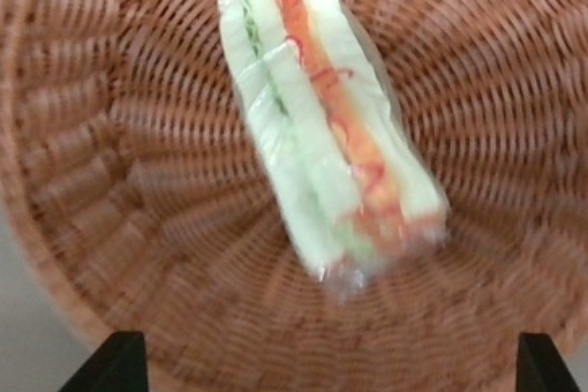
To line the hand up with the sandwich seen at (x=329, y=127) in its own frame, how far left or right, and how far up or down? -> Left by 1 cm / up by 5 cm
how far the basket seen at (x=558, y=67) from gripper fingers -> 18 cm
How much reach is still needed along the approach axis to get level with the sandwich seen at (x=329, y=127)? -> 6 cm
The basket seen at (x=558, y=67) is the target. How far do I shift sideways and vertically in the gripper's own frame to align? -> Right by 9 cm / up by 6 cm
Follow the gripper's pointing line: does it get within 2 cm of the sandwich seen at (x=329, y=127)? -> No
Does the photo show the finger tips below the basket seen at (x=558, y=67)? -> Yes
